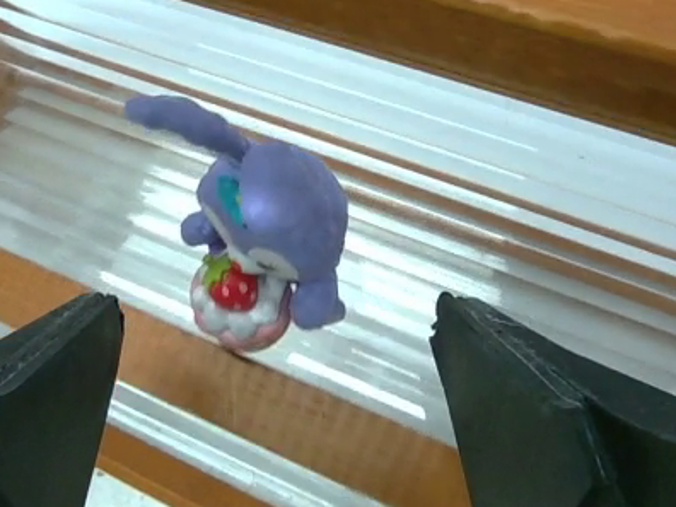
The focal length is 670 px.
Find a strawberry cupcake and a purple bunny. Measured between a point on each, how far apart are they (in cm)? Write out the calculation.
Strawberry cupcake: at (243, 309), depth: about 16.6 cm
Purple bunny: at (273, 203), depth: about 14.5 cm
Gap in the image plane: about 2.7 cm
Depth gap = 16.6 - 14.5 = 2.1 cm
Total distance = sqrt(gap in the image plane^2 + depth gap^2) = sqrt(2.7^2 + 2.1^2) = 3.4 cm
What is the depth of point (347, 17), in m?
0.065
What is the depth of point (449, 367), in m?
0.139
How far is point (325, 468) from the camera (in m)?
0.167
